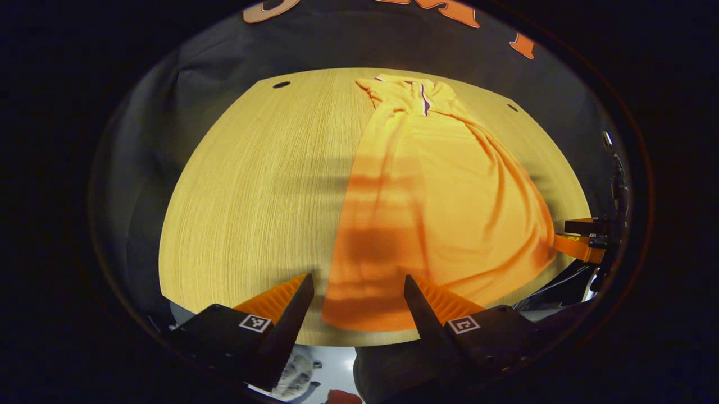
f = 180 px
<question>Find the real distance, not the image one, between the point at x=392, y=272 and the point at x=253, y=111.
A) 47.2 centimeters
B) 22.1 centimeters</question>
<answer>A) 47.2 centimeters</answer>
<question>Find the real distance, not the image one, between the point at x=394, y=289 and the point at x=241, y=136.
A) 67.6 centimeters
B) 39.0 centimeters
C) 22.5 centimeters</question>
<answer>B) 39.0 centimeters</answer>
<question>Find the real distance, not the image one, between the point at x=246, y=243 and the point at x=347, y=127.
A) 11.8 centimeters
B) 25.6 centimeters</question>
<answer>B) 25.6 centimeters</answer>
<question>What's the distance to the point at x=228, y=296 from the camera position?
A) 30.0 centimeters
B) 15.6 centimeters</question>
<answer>B) 15.6 centimeters</answer>
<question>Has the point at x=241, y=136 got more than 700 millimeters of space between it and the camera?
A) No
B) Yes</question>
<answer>A) No</answer>
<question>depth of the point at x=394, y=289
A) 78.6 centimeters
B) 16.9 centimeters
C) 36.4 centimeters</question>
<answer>B) 16.9 centimeters</answer>
